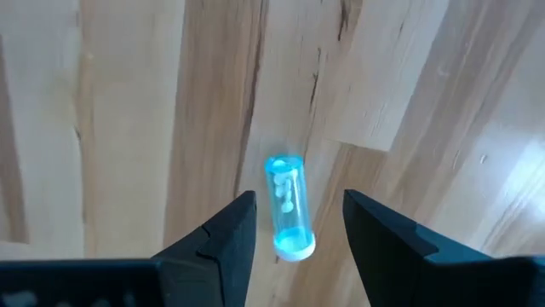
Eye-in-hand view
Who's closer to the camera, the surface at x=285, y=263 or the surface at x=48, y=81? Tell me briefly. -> The surface at x=48, y=81 is nearer.
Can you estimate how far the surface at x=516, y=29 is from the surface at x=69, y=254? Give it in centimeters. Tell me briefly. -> The distance is about 31.7cm.
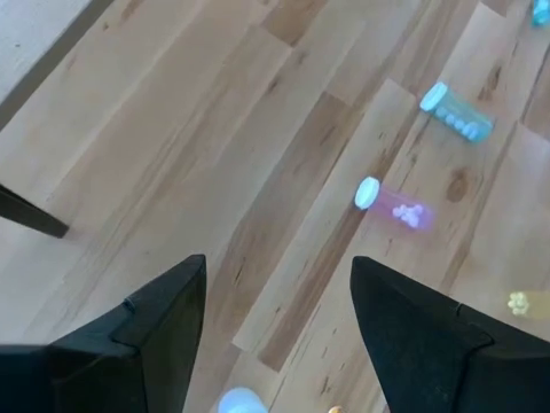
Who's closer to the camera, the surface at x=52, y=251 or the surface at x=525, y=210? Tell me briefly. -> The surface at x=52, y=251 is nearer.
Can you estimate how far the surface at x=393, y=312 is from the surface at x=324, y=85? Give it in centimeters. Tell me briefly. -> The distance is about 29.6cm.
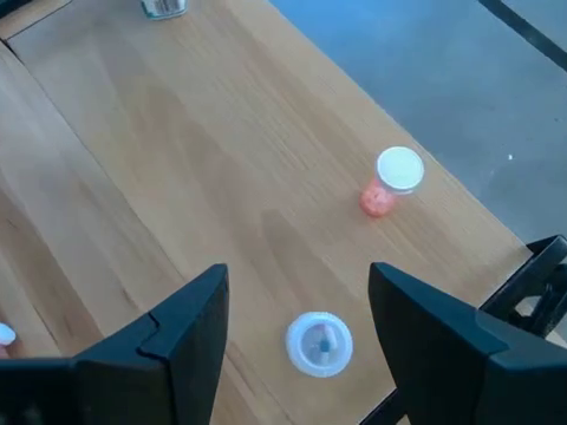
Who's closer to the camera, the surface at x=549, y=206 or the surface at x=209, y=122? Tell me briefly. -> The surface at x=209, y=122 is nearer.
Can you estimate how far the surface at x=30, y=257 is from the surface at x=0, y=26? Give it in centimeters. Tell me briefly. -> The distance is about 33.3cm.
